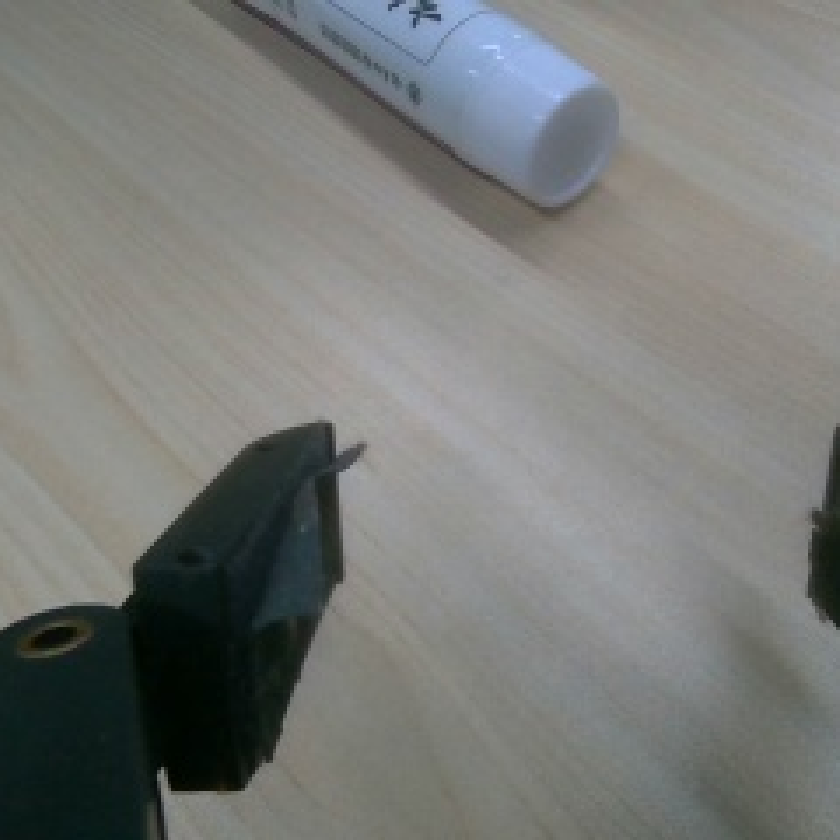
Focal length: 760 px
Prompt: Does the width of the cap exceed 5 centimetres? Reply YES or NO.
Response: NO.

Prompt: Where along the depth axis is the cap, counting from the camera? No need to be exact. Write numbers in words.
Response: Fifteen centimetres.

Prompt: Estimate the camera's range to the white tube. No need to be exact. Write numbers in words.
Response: Fifteen centimetres.

